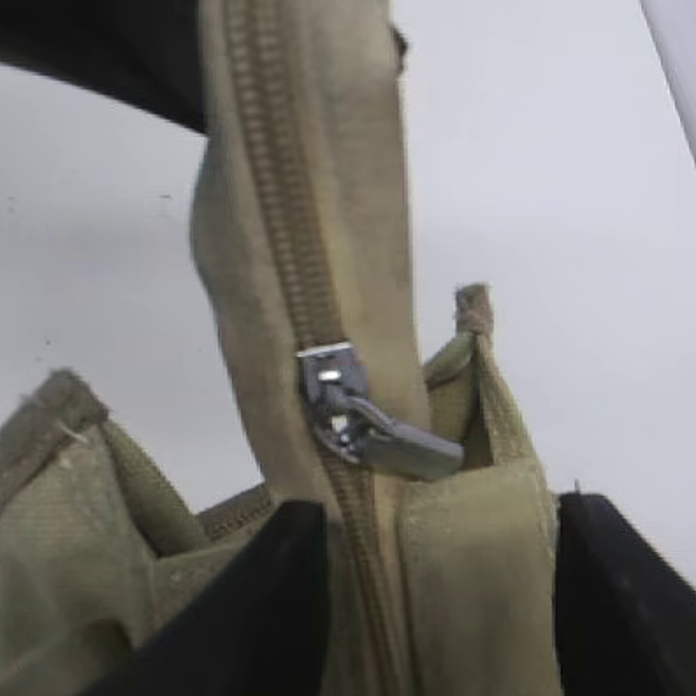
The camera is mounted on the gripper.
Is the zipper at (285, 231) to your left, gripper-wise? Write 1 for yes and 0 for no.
1
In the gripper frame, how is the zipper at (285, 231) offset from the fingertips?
22 mm to the left, 44 mm up and 18 mm forward
